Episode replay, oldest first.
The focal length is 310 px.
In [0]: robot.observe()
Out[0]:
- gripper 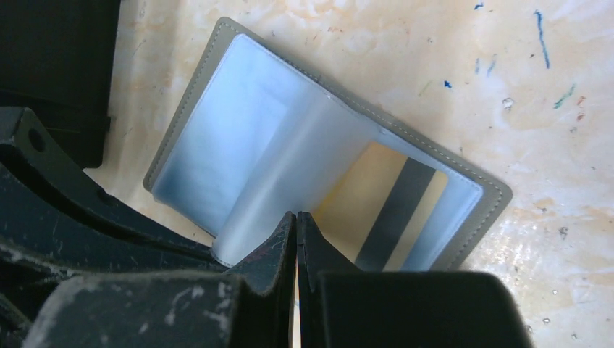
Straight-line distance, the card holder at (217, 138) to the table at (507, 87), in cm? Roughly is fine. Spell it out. fourteen centimetres
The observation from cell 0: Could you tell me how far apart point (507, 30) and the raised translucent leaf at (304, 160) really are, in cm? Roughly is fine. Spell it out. ten centimetres
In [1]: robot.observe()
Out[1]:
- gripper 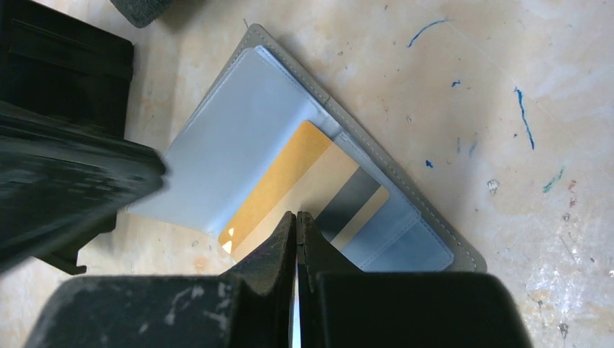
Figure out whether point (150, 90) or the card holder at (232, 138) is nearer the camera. the card holder at (232, 138)
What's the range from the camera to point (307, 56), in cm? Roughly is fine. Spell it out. sixteen centimetres
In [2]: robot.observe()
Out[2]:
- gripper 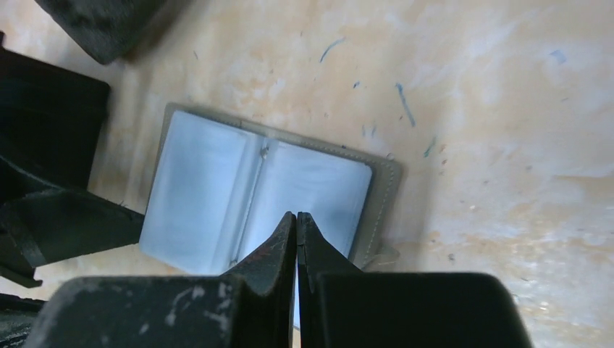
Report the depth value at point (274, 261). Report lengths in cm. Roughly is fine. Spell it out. nine centimetres
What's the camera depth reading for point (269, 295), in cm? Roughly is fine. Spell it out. four centimetres
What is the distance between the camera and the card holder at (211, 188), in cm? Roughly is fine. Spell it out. nineteen centimetres
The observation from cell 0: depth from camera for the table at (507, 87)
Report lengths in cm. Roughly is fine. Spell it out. thirteen centimetres
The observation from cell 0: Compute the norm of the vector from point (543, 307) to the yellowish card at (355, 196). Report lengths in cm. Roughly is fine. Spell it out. nine centimetres
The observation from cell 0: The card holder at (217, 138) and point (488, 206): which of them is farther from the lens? the card holder at (217, 138)
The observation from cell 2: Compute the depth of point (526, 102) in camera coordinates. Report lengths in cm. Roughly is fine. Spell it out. fourteen centimetres
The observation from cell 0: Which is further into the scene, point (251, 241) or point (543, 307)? point (251, 241)
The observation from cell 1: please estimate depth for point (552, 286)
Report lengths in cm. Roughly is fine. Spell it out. eleven centimetres
